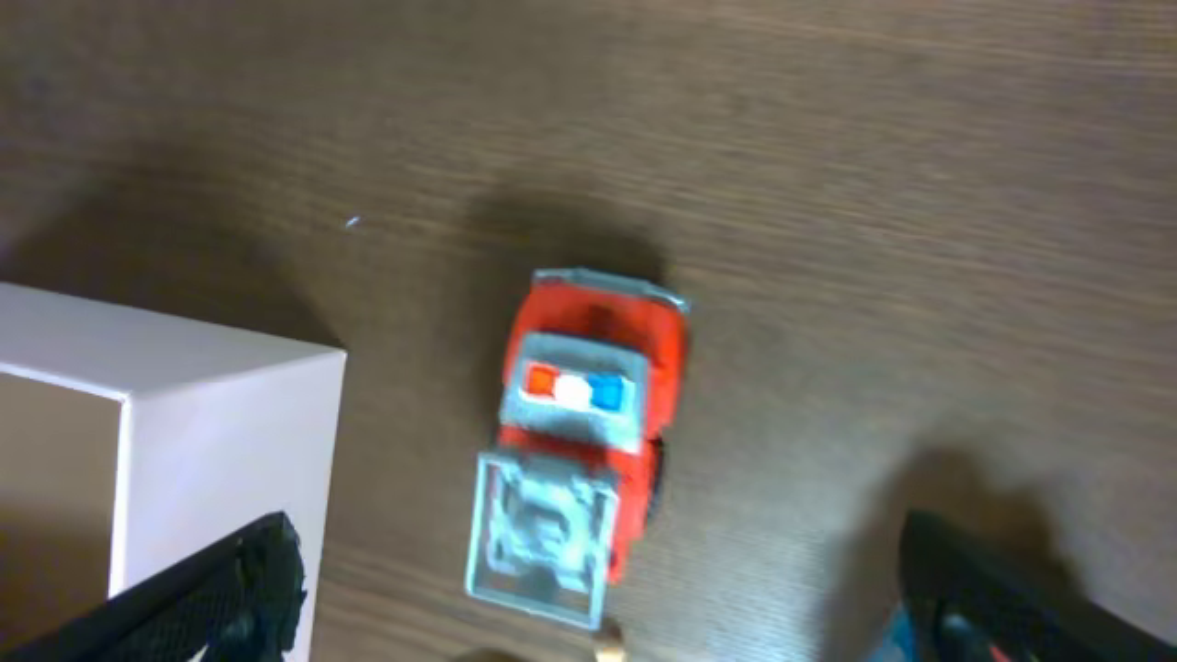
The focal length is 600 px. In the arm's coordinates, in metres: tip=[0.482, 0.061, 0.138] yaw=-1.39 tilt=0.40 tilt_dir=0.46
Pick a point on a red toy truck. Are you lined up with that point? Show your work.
Red toy truck: pixel (571, 469)
Spot straight below the gripper: (614, 442)
Error right in the image ~ -0.011 m
Error up in the image ~ -0.006 m
Image right, in the arm's axes = (cos(yaw), sin(yaw)) = (cos(-1.39), sin(-1.39)) = (0.180, -0.984)
Image up, in the arm's axes = (-sin(yaw), cos(yaw)) = (0.984, 0.180)
Move = error right * image right + error up * image up = -0.011 * (0.180, -0.984) + (-0.006) * (0.984, 0.180) = (-0.008, 0.010) m
Target = tip + move = (0.482, 0.061) + (-0.008, 0.010) = (0.474, 0.071) m
Distance to move = sqrt((-0.008)**2 + 0.010**2) = 0.013 m
Lined up (within 0.02 m)? 0.013 < 0.02, so yes
